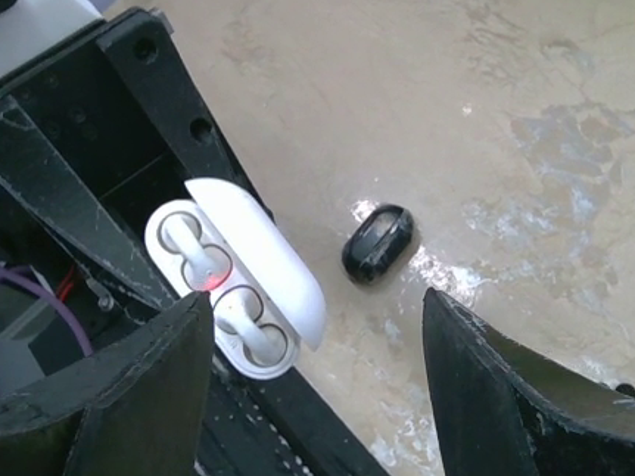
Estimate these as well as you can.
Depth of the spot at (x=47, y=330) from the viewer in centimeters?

About 52.2 centimetres.

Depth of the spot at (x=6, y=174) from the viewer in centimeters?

About 18.3 centimetres.

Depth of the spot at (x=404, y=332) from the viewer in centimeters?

About 43.2 centimetres.

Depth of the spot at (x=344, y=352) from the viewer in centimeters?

About 44.0 centimetres.

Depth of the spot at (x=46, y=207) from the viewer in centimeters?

About 18.8 centimetres.

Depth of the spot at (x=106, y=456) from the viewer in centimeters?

About 7.6 centimetres.

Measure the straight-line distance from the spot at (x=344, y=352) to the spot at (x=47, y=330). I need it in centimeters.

It comes to 27.6 centimetres.

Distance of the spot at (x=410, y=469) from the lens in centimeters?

That's 39.5 centimetres.

